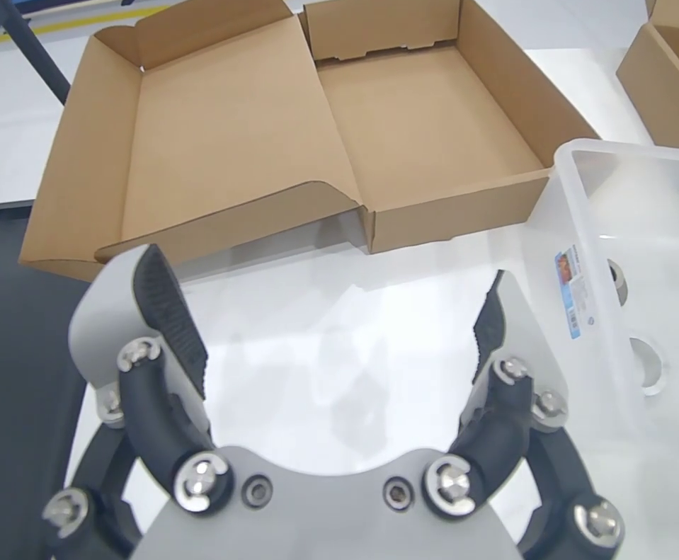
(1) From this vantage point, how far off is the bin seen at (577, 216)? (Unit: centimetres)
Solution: 21.4 cm
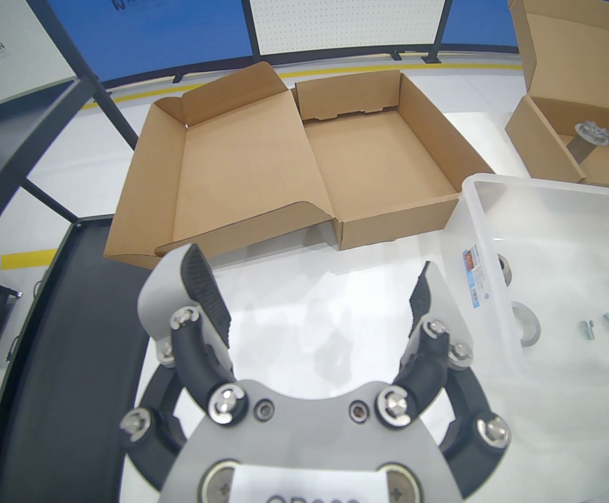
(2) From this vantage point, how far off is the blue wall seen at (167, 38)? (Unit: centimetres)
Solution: 123.5 cm
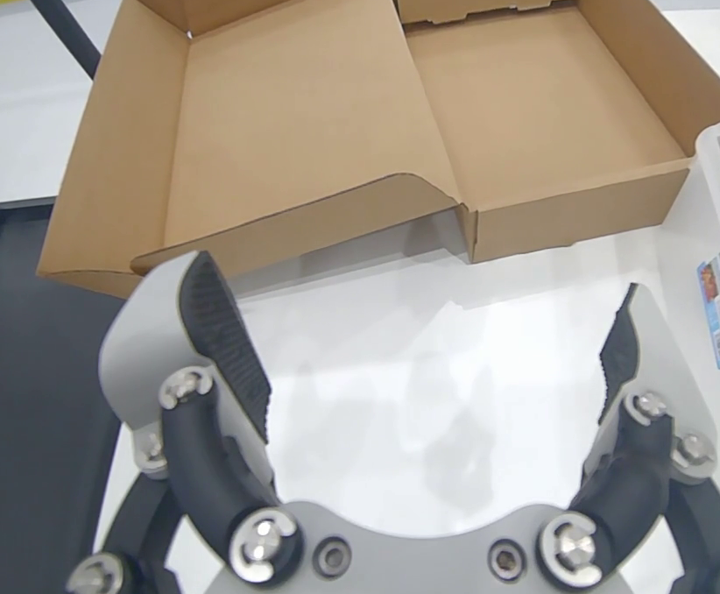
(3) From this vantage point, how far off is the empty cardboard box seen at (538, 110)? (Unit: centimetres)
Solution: 34.1 cm
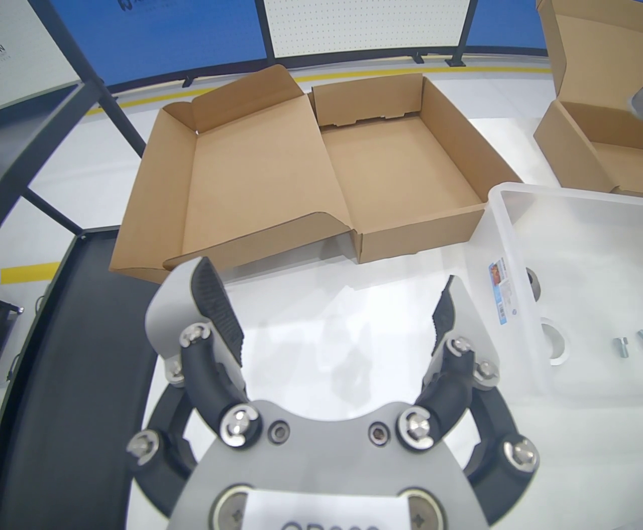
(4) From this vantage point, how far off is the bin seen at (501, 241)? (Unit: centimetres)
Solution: 20.6 cm
